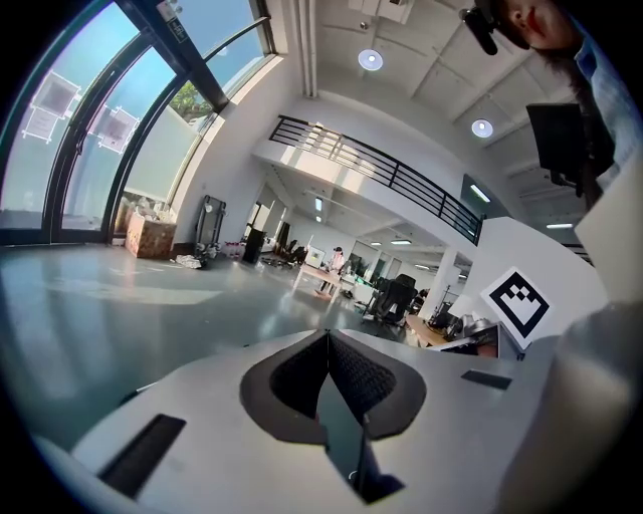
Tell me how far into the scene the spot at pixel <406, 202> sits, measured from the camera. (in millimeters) It's 2997 mm away.
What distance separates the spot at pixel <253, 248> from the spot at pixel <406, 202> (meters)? Around 4.221 m, point to point.
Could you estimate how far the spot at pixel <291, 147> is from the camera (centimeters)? Estimated at 286.0 cm.
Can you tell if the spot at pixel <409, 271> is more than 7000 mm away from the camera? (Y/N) N
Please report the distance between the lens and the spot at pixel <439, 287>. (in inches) It's 124.9 in away.
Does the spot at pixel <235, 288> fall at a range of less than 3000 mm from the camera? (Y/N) Y
